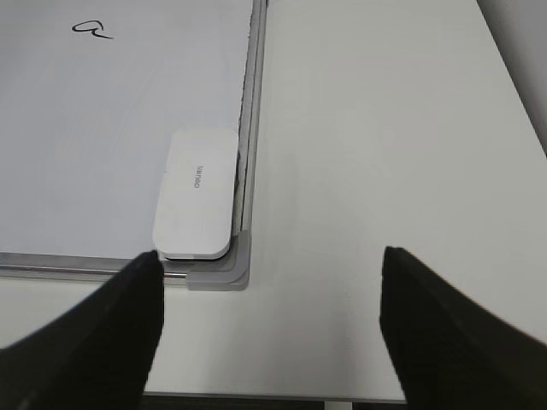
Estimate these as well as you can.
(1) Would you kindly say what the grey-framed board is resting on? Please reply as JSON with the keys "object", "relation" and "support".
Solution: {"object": "grey-framed board", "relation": "on", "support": "white table"}
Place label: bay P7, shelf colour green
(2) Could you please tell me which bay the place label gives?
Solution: Bay P7
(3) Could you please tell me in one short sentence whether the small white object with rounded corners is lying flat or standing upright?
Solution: It is lying flat.
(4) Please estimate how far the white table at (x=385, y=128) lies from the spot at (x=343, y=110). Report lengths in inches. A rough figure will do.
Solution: 2 inches.
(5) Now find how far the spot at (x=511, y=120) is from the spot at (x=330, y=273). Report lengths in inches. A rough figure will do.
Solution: 11 inches.
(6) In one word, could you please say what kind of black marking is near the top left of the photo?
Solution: Scribble
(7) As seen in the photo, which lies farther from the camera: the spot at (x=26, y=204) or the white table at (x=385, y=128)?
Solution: The white table at (x=385, y=128).
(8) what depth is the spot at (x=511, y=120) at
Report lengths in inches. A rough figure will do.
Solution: 18 inches.
